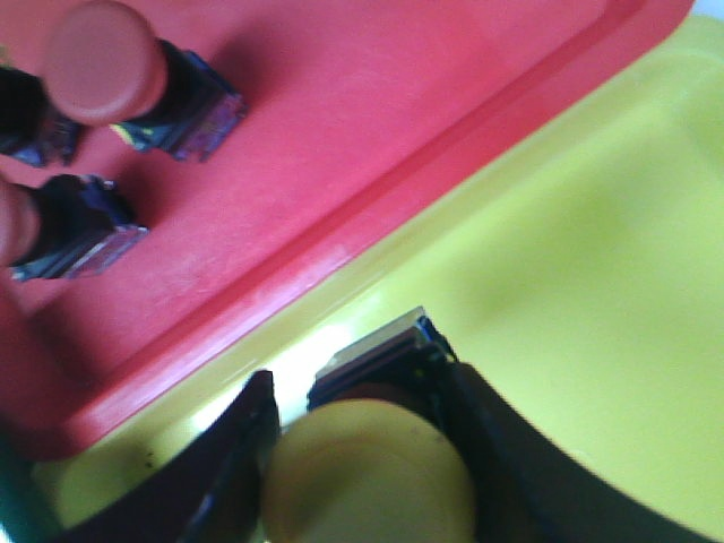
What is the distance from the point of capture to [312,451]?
0.09m

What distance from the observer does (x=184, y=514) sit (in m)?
0.07

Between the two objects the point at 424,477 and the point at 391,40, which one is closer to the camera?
the point at 424,477

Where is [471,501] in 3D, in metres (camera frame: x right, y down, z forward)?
(0.017, 0.038, 0.088)

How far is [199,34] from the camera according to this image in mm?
238

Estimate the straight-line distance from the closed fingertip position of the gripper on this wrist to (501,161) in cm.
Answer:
10.9

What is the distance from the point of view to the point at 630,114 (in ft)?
0.69

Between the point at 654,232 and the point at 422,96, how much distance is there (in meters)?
0.10

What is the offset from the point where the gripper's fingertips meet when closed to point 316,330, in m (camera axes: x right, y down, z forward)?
(-0.022, -0.002, 0.115)

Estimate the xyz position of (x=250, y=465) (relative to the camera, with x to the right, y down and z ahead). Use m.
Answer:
(-0.018, 0.031, 0.085)

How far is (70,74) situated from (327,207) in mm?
102

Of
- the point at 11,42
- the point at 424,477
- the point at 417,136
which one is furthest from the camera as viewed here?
the point at 11,42

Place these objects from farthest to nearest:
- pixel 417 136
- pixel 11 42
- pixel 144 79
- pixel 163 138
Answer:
pixel 11 42 > pixel 417 136 > pixel 163 138 > pixel 144 79

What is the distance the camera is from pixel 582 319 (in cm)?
21.7

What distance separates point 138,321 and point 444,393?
0.18 metres

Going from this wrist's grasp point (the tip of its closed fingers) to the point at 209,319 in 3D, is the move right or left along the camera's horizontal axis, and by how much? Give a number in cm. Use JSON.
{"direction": "left", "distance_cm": 6.0}

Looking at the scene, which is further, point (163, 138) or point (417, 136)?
point (417, 136)

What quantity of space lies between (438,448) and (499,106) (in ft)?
0.43

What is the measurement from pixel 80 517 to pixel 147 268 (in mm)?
100

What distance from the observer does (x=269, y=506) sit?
0.09 meters

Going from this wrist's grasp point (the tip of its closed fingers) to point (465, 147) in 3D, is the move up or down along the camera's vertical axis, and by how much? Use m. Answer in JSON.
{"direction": "up", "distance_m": 0.069}

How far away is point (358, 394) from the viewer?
0.330 feet

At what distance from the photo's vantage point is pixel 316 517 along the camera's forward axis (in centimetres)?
8.5

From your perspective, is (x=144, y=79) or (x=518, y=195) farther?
(x=518, y=195)

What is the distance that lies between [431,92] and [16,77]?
16.2 cm

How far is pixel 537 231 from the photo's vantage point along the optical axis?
219 millimetres

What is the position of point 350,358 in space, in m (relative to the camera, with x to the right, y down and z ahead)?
(-0.003, 0.021, 0.120)
